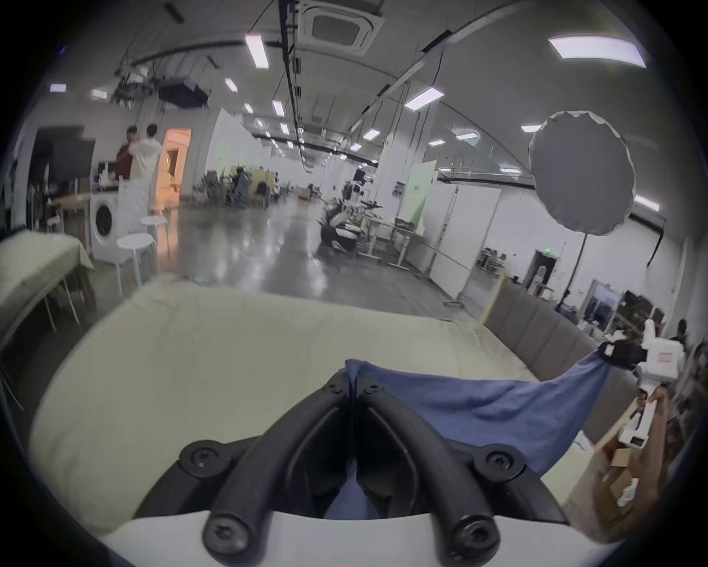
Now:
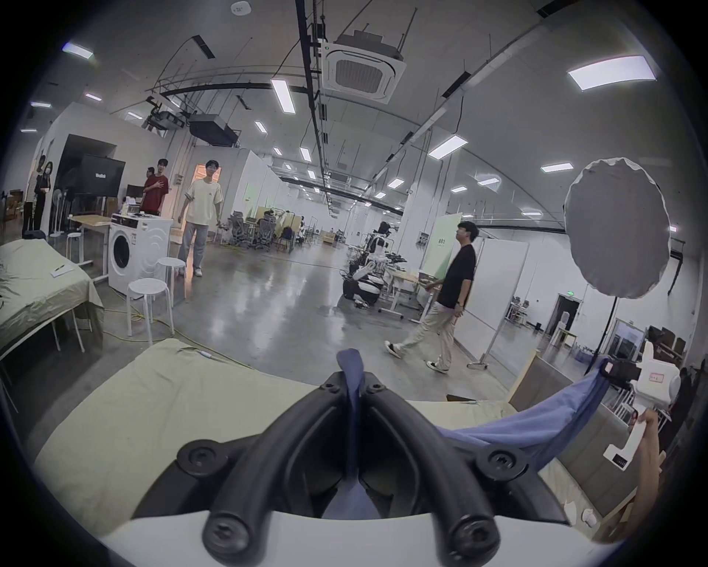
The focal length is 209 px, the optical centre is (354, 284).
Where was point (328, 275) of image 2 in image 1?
[306, 226]
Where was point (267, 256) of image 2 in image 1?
[244, 213]
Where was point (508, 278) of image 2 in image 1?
[481, 222]
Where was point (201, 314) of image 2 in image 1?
[186, 268]
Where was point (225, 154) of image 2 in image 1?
[196, 116]
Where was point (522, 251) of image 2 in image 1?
[494, 198]
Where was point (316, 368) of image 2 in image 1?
[301, 302]
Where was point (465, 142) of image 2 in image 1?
[441, 94]
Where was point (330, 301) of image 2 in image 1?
[309, 248]
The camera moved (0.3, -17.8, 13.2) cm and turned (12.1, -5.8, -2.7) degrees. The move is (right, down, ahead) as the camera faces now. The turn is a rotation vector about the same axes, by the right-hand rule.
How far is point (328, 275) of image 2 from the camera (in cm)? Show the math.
Match in image 1: (306, 226)
Lens distortion: small
Without the rotation = (306, 226) rotated by (-12.1, 5.8, 2.7) degrees = (331, 271)
Shift in y = 271 - 275 = -4 px, too small to triangulate
Depth by eye ~ 540.8 cm
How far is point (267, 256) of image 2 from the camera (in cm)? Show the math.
Match in image 1: (244, 213)
Lens distortion: too large to triangulate
Depth by eye ~ 550.3 cm
